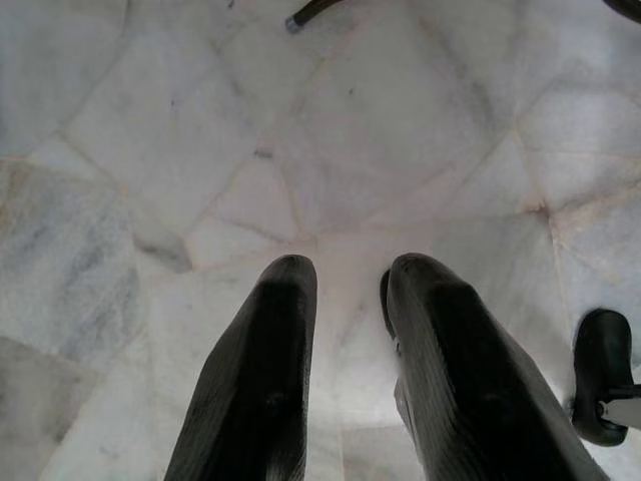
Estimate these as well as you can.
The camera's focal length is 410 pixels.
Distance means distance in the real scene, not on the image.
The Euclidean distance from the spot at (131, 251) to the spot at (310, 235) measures 31.2 cm.
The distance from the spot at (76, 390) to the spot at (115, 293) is 17.9 cm.
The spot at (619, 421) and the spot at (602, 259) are 22.3 cm apart.
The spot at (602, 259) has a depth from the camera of 60.2 cm.
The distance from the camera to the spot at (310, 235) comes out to 65.6 cm.
